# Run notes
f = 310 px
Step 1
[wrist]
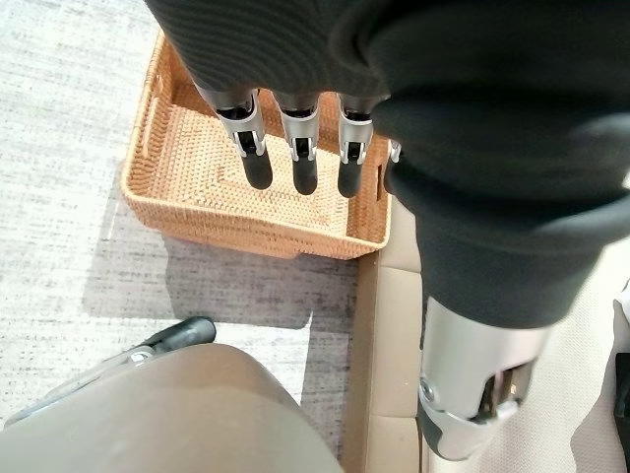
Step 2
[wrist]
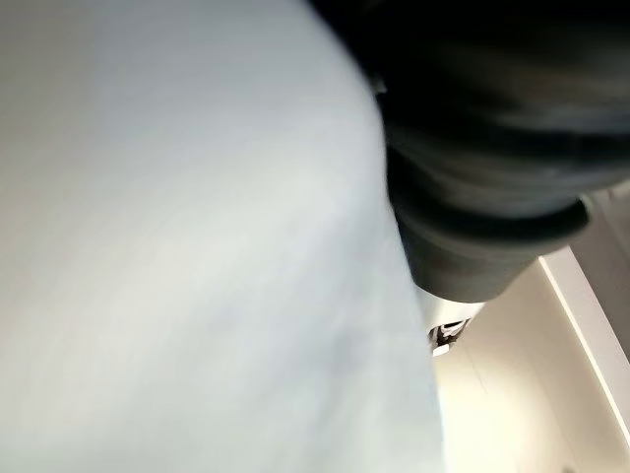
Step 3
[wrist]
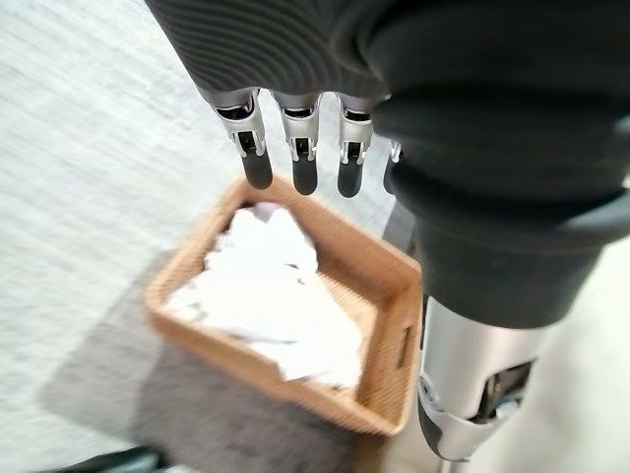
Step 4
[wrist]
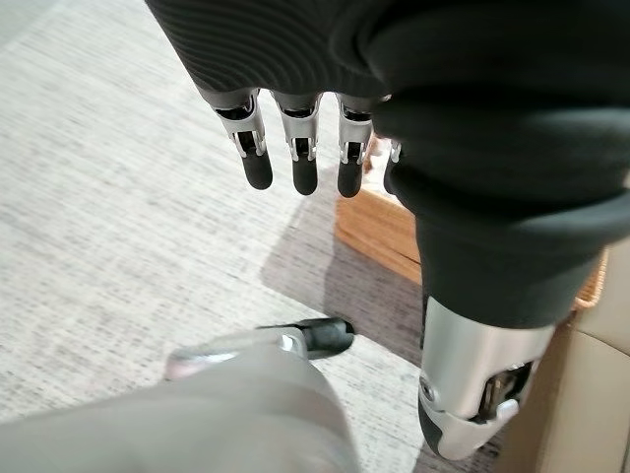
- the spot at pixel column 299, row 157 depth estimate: 6.7 in
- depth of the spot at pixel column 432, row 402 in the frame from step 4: 3.3 in
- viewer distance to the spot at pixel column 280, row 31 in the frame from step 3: 2.5 in
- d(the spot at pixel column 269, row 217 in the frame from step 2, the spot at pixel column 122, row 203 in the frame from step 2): 1.5 in
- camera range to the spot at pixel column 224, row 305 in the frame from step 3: 15.6 in
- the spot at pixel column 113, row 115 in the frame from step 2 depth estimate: 3.2 in
